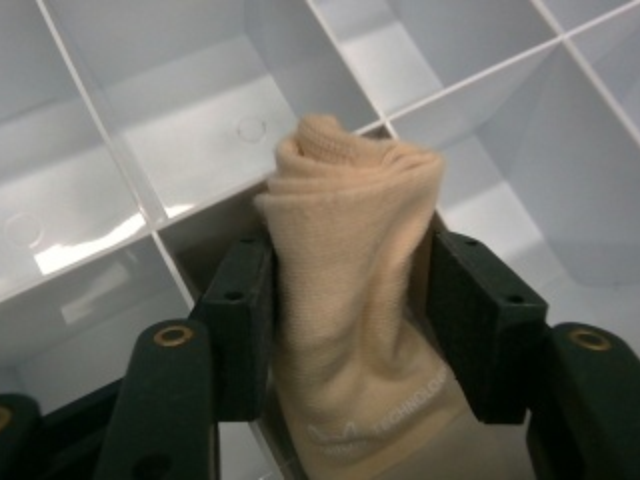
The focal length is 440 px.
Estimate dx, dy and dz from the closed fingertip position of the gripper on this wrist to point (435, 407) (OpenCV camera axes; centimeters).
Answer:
(1.9, 3.0, -1.5)

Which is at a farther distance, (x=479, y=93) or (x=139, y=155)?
(x=139, y=155)

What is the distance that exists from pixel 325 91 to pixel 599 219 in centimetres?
9.6

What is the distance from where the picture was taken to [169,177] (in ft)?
0.502

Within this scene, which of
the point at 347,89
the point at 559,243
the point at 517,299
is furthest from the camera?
the point at 559,243

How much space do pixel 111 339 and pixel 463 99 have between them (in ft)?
0.429

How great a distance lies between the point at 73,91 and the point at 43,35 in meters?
0.028

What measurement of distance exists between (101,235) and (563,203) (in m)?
0.158

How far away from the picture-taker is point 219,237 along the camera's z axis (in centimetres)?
11.6

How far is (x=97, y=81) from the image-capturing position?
0.153 m

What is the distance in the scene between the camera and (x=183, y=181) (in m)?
0.153

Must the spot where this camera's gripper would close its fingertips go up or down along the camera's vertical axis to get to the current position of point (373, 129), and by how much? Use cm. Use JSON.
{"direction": "up", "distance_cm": 3.5}

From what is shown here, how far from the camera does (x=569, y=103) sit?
130 mm

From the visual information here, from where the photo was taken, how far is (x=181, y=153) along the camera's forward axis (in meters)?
0.156

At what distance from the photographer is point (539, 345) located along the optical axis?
0.067 meters

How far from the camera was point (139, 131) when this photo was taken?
156 mm

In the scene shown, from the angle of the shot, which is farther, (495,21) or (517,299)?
(495,21)

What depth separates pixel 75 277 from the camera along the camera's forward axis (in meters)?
0.095

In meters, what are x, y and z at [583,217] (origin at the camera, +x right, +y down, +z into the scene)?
(0.088, -0.008, 0.146)

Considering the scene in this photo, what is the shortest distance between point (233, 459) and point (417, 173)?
0.105m

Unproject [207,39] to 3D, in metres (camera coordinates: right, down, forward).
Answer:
(-0.043, -0.076, 0.163)

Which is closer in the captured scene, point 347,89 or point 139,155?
point 347,89

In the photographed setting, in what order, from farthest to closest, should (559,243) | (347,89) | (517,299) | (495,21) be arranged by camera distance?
(559,243) → (495,21) → (347,89) → (517,299)

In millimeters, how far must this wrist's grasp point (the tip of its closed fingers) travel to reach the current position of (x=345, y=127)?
44

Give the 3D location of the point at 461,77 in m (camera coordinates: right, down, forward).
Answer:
(0.053, -0.062, 0.165)

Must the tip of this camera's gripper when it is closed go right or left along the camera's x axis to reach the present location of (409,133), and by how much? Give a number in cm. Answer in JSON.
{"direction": "right", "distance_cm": 1.8}
